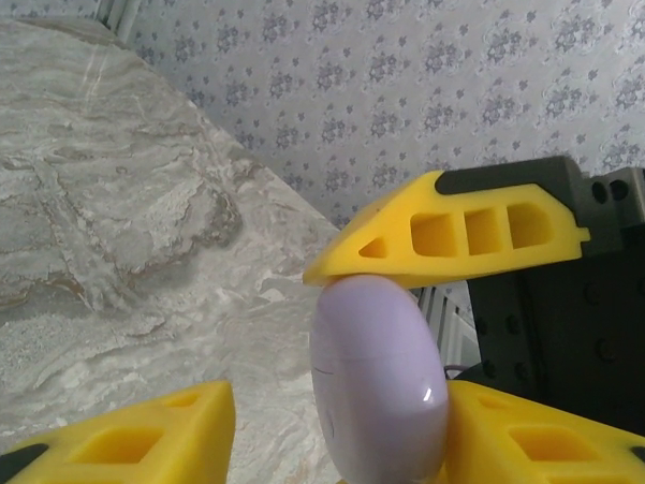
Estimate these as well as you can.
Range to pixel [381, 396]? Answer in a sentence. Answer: As far as I can tell, pixel [381, 396] is 7.8cm from the camera.
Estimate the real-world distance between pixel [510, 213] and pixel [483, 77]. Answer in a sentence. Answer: Pixel [510, 213] and pixel [483, 77] sit about 58.6cm from each other.
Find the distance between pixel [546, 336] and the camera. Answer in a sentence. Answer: Pixel [546, 336] has a depth from the camera of 13.4cm.
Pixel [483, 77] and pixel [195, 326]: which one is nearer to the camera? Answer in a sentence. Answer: Of the two, pixel [483, 77] and pixel [195, 326], the one nearest the camera is pixel [195, 326].
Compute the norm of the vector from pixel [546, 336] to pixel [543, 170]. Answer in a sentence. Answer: distance from pixel [546, 336] to pixel [543, 170] is roughly 6.1cm
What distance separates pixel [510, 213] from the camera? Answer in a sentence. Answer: The distance from the camera to pixel [510, 213] is 10.4cm.
